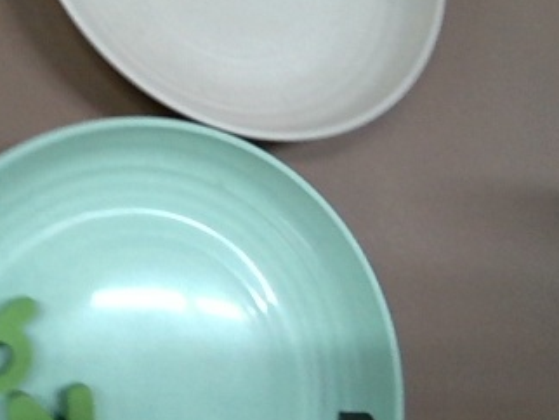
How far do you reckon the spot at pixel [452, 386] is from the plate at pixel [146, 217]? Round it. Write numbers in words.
sixteen centimetres

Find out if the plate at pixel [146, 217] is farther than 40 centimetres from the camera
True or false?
false

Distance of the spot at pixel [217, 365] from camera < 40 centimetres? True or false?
true

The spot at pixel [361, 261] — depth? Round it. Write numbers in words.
twenty-eight centimetres

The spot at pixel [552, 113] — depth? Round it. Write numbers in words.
thirty-nine centimetres

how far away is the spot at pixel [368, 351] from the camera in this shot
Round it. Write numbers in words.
twenty-eight centimetres

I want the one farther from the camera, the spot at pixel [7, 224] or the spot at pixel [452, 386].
the spot at pixel [452, 386]

